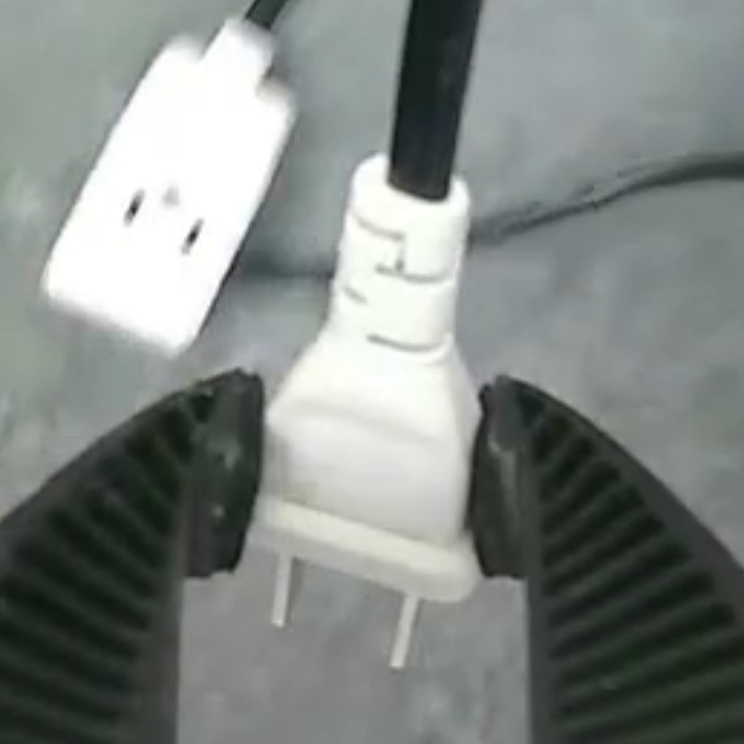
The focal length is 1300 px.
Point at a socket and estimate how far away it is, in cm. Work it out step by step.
Location: (171, 191)
Opposite edges: (108, 324), (258, 24)
Apparent size = sqrt((258 - 108)^2 + (324 - 24)^2) = 335 px
True size: about 6.5 cm
Distance = focal length * true size / apparent size = 1300 * 6.5 / 335 = 25.2 cm
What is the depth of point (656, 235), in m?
0.285
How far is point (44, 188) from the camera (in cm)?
25.3
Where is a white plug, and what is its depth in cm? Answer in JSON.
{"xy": [367, 480], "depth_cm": 12.6}
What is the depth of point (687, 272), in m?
0.289
